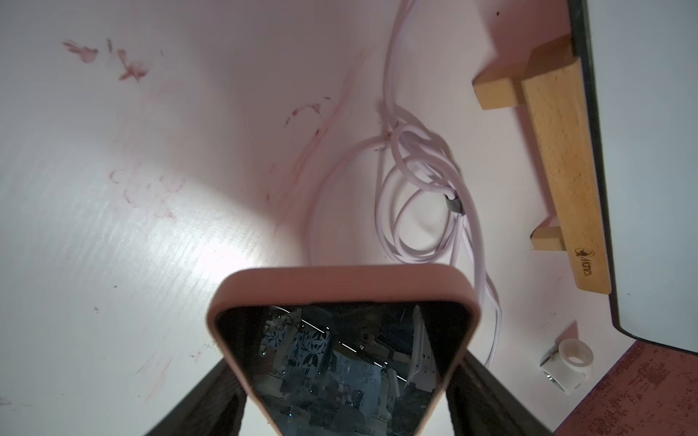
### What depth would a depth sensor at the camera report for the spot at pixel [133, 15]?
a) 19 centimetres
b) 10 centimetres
b) 10 centimetres

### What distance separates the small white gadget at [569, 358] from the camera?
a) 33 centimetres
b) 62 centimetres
a) 33 centimetres

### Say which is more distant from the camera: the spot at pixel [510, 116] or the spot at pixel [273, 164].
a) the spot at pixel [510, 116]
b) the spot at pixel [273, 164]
a) the spot at pixel [510, 116]

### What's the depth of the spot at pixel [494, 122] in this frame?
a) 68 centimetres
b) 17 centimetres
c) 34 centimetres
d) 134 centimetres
b) 17 centimetres

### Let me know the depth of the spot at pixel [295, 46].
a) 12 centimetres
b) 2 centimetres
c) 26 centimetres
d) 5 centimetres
a) 12 centimetres

